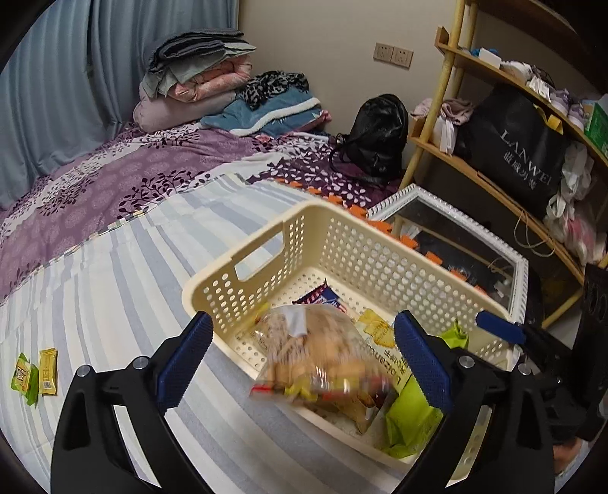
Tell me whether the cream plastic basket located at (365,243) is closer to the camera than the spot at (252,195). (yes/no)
Yes.
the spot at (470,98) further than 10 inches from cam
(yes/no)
Yes.
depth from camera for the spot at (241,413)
Approximately 7.5 inches.
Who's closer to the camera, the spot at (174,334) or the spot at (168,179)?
The spot at (174,334).
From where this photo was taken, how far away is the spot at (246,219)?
Approximately 16.6 inches.
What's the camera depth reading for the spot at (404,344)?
Approximately 3.8 inches.
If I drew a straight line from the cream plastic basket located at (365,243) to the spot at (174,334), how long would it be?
Approximately 10.0 inches.
